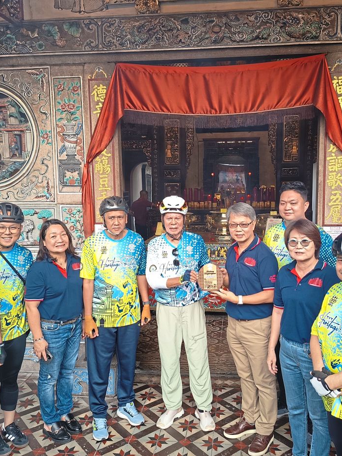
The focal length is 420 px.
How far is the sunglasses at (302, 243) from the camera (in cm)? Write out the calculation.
Opposite edges: (287, 241), (312, 241)
Real span ≈ 14.1 cm
Span in the image = 312 - 287 = 25 px
Depth = focal length · real span / span in the image = 420 · 14.1 / 25 = 236.9 cm
